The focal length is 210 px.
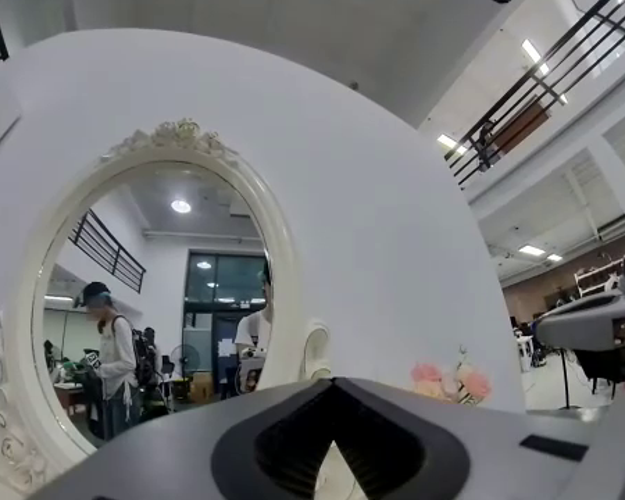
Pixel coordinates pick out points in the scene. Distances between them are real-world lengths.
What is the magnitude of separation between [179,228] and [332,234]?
0.33 meters

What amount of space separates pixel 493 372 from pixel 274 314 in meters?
0.66

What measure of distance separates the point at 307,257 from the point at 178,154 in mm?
370

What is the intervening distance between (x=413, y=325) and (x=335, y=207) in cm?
33.8

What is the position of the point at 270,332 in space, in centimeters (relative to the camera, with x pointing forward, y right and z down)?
(30.3, -6.6, 12.5)

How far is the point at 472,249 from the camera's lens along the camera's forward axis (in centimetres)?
65.9

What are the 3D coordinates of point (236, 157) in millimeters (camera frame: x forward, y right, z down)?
(424, -161, -197)

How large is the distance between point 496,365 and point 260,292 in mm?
709

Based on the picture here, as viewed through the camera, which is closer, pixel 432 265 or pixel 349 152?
pixel 432 265

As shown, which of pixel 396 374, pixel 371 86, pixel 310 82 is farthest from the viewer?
pixel 371 86

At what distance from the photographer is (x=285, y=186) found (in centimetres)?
49.7

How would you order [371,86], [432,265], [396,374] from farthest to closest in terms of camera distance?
[371,86], [432,265], [396,374]

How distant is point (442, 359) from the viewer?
15.84 inches

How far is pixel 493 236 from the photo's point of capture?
10.059 ft

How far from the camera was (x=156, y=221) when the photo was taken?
1.286 feet

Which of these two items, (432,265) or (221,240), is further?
(432,265)

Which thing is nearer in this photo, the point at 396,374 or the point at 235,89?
the point at 396,374

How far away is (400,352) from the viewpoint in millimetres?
383

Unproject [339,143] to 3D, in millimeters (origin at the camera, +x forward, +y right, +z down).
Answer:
(662, 85, -355)

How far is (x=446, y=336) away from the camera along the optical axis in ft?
1.43

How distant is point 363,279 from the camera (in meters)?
0.44

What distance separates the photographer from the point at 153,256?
361mm

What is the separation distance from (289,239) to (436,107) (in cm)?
537.7
